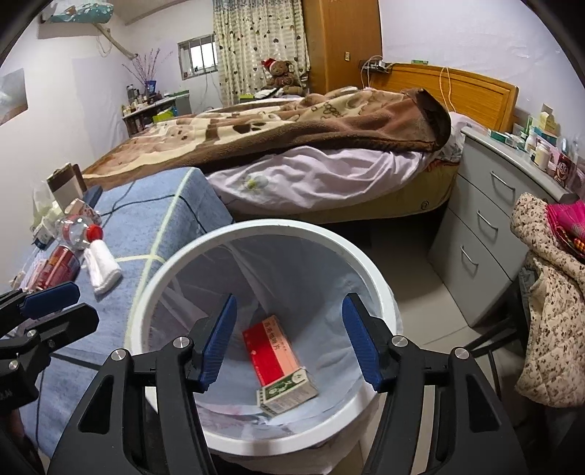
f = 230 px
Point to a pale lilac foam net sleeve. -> Can't see any pale lilac foam net sleeve.
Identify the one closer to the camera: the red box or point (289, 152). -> red box
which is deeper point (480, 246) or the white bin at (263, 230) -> point (480, 246)
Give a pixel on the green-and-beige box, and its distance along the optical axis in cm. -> (288, 393), 21.3 cm
